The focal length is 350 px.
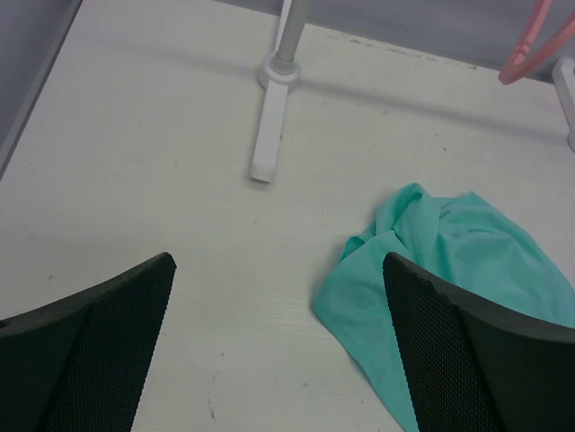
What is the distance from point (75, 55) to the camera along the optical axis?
0.46 meters

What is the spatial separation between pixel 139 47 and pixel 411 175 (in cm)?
43.2

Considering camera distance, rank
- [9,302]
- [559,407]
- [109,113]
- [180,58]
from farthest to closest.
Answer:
[180,58] → [109,113] → [9,302] → [559,407]

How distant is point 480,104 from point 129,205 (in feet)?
1.91

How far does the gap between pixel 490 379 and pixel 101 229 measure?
1.323 feet

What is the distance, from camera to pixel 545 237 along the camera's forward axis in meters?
0.52

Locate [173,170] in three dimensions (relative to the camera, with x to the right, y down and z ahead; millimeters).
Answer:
(-147, -59, 431)

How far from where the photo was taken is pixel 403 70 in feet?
1.96

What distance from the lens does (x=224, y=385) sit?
352 mm

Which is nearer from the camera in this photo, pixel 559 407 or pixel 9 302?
pixel 559 407

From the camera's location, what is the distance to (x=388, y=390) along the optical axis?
1.241 ft

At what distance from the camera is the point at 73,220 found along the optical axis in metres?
0.38

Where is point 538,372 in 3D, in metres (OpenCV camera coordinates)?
(0.043, 0.027, 0.061)

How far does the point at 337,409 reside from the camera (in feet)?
1.20

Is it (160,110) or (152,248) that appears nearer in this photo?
(152,248)

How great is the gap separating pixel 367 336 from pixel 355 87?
0.38 m

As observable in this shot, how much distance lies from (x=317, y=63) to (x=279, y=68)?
0.320 ft

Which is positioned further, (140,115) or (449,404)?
(140,115)

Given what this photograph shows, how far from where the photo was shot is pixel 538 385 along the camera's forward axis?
6.1 centimetres

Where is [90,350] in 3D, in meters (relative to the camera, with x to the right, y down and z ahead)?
(-0.053, 0.034, 0.090)

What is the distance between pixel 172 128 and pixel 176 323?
24.6 centimetres

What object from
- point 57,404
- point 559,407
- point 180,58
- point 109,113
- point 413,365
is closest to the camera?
point 559,407

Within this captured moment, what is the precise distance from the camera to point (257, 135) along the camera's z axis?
0.46m
